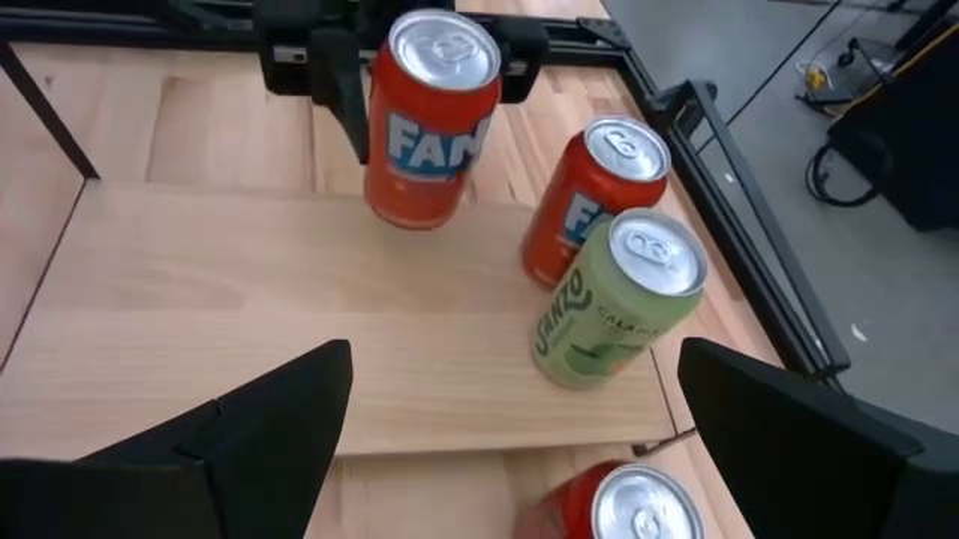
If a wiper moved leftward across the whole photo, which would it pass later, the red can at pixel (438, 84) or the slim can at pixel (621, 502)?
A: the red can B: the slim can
A: the red can
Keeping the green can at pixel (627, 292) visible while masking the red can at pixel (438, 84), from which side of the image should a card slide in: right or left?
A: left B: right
A: left
